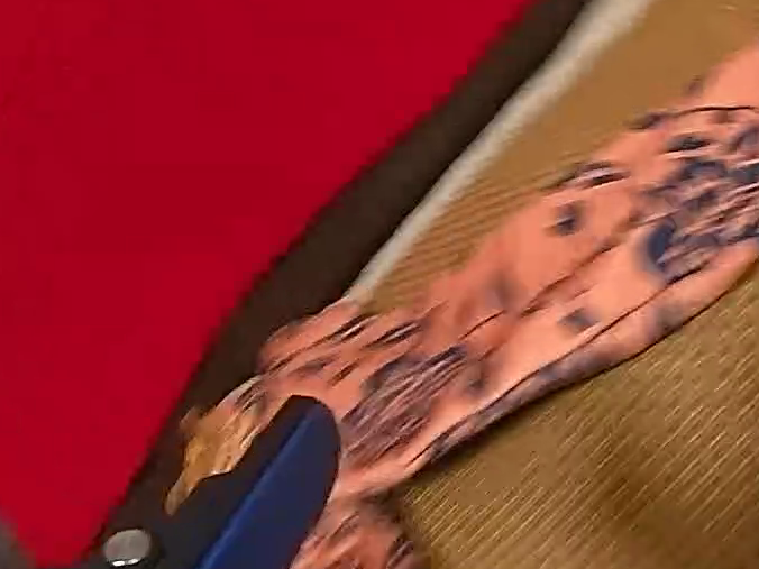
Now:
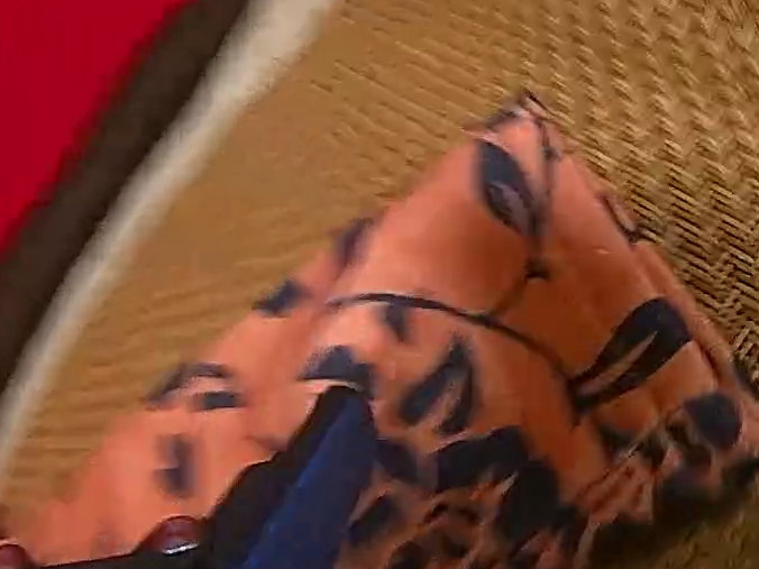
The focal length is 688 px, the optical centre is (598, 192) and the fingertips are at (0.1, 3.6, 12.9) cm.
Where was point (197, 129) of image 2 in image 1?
[561, 66]
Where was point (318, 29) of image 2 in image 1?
out of view
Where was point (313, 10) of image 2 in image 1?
out of view
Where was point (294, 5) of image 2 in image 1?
out of view
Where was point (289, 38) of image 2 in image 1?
[631, 6]
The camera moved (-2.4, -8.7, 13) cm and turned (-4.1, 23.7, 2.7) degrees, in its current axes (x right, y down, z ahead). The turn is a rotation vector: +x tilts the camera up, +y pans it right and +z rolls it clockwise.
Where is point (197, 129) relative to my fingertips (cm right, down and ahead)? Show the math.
Match in image 1: (561, 66)
Lens distortion: significant, but it mostly cancels in the depth
Without the rotation = (561, 66) rotated by (4.1, -23.7, -2.7) degrees = (239, 4)
Disparity in y = 4 − 129 = -125 px
Pixels from centre = 4 − 192 = -188 px
Depth = (focal length × move down − pixels from centre × move ahead) / disparity = (688 × (-8.7) − (-188) × 13) / (-125) = (-5985.6 − (-2444)) / (-125) = -3541.6 / (-125) = 28.3 cm
Right of the camera ≈ -18.9 cm
Down from the camera ≈ -3.0 cm
Offset = (right, down, depth) − fingertips = (-18.9, -3.0, 28.3) − (0.1, 3.6, 12.9) = (-19.0, -6.6, 15.4) cm
If I closed now, would that point be between the fingertips? no
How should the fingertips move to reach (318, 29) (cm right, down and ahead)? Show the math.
Match in image 1: out of view, so can't triangulate
Depth by eye ≈ 29.1 cm
Right of the camera ≈ -12.9 cm
Down from the camera ≈ -7.5 cm
Offset = (right, down, depth) − fingertips = (-12.9, -7.5, 29.1) − (0.1, 3.6, 12.9) = (-13.0, -11.1, 16.2) cm
If I closed now, would that point be between the fingertips? no
